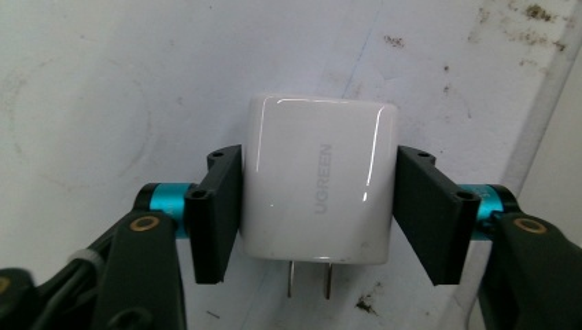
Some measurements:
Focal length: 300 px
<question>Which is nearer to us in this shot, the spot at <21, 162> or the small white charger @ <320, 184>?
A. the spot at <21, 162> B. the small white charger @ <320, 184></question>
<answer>B. the small white charger @ <320, 184></answer>
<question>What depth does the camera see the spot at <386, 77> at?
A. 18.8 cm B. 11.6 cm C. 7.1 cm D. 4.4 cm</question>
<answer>B. 11.6 cm</answer>
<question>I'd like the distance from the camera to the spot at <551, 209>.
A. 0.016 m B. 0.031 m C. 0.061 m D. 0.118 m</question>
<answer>D. 0.118 m</answer>
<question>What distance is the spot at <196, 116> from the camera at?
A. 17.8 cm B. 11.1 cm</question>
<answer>B. 11.1 cm</answer>
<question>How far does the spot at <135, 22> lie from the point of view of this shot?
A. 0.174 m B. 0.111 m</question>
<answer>B. 0.111 m</answer>
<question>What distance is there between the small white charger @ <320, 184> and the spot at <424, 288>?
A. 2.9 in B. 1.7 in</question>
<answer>A. 2.9 in</answer>
